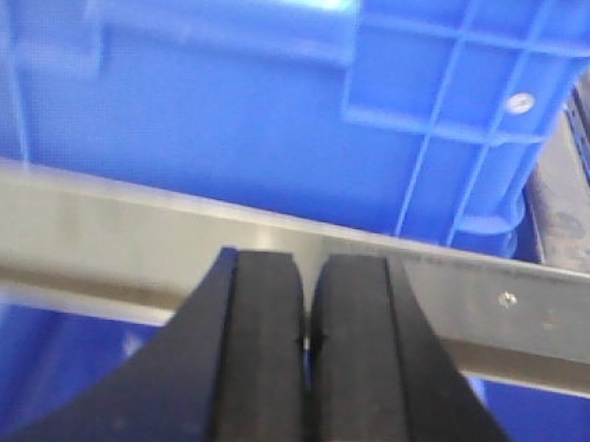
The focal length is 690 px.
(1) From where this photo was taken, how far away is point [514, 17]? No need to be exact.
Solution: 0.27 metres
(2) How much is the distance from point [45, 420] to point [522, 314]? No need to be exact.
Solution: 0.32 metres
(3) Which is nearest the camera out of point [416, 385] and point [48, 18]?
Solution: point [416, 385]
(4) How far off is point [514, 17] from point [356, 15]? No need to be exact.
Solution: 0.06 metres
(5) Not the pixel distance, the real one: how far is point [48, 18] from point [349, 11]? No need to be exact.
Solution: 0.14 metres
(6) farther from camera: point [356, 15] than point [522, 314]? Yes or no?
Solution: no
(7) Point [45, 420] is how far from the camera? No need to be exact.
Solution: 0.08 metres
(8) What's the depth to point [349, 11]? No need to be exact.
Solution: 0.26 metres
